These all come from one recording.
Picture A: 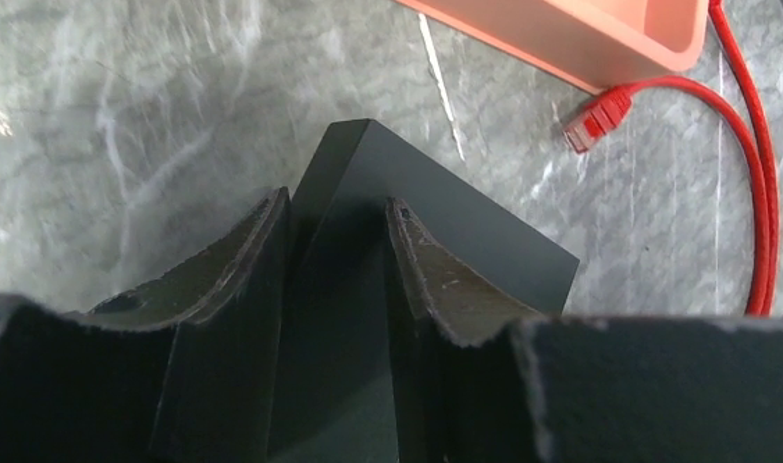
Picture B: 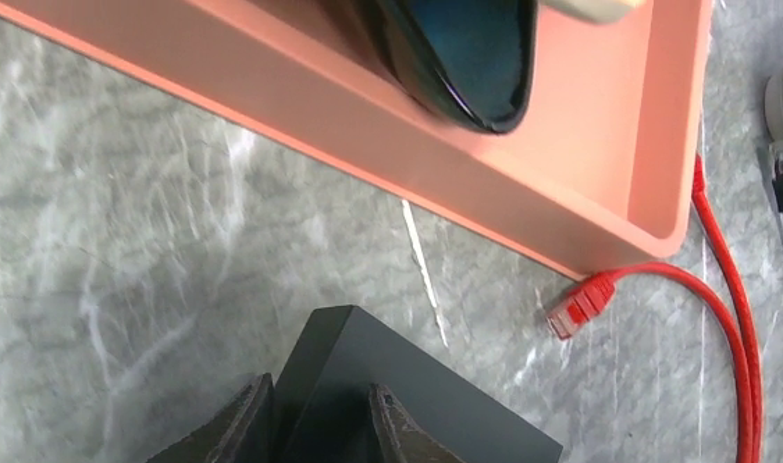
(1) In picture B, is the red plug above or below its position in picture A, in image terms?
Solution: below
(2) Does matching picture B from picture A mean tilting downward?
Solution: no
